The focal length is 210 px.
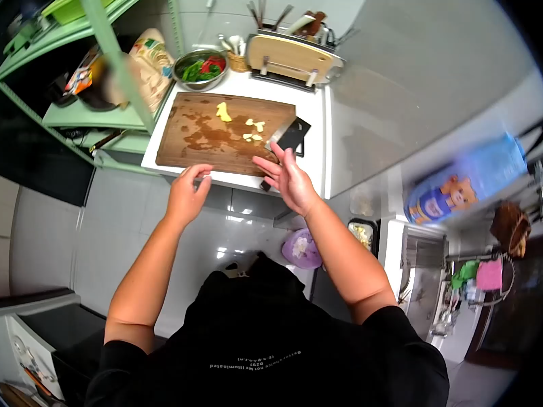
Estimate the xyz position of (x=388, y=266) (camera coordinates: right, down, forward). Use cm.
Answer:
(44.1, 23.2, 66.6)

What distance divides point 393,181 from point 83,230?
5.782 ft

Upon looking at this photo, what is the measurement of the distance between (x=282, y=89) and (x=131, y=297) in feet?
2.661

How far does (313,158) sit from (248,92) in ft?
1.105

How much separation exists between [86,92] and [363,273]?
975 millimetres

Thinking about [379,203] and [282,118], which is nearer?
[282,118]

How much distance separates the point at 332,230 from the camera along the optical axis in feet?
1.164

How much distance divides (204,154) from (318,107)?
1.534 ft

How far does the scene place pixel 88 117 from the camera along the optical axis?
1.742 ft

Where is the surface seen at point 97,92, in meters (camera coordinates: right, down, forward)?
(-0.594, -0.394, 0.458)

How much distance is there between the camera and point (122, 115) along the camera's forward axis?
0.593m

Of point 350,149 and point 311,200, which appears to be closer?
point 311,200

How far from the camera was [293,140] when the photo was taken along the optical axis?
665mm

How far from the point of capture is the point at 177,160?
57.8cm

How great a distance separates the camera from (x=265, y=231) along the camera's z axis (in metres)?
1.378

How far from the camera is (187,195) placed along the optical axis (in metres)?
0.348

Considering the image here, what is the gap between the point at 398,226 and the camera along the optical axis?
705 mm

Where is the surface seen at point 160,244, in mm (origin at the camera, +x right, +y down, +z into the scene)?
(-186, 70, 311)

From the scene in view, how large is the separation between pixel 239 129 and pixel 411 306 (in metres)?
1.196

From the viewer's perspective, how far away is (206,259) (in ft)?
3.753

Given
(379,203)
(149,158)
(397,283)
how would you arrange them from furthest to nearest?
(379,203) → (397,283) → (149,158)

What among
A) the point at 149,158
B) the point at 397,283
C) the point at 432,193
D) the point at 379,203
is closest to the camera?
the point at 432,193
